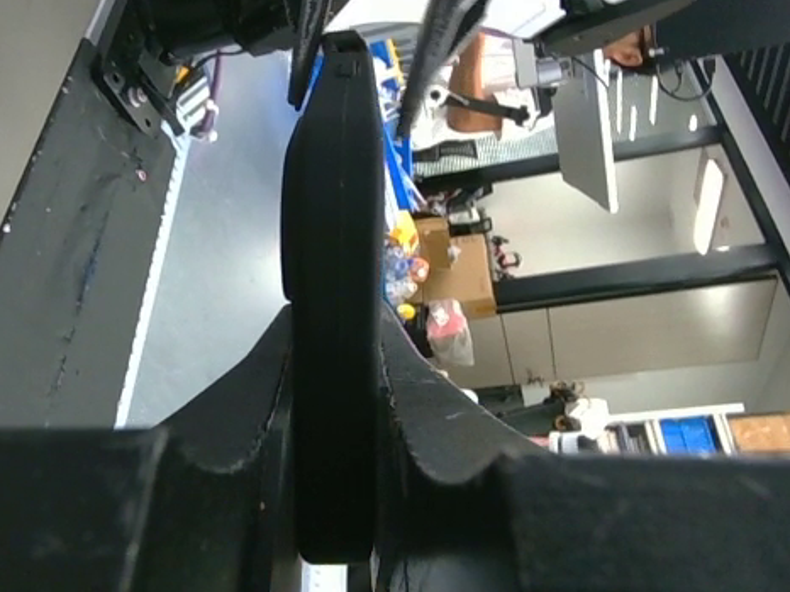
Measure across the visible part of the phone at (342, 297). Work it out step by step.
True size ≈ 1.3 cm
Opposite edges: (287, 297), (380, 297)
Apparent size = 380 − 287 = 93 px
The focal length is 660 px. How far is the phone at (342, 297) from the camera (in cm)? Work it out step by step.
Distance = focal length × true size / apparent size = 660 × 1.3 / 93 = 9.2 cm
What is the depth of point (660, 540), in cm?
3.1
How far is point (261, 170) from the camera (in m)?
0.683
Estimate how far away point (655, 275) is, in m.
4.586
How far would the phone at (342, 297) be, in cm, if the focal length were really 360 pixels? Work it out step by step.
Distance = focal length × true size / apparent size = 360 × 1.3 / 93 = 5.0 cm
